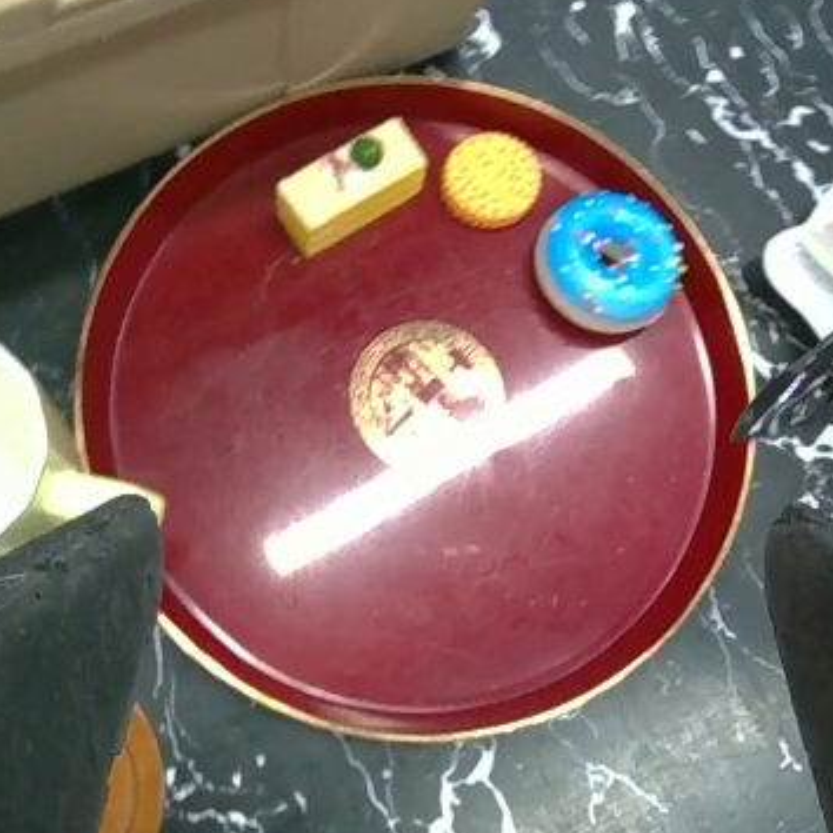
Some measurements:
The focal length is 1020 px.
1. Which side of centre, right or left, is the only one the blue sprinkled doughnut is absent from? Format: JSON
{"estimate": "left"}
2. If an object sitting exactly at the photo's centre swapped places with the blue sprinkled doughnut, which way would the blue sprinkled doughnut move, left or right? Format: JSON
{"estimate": "left"}
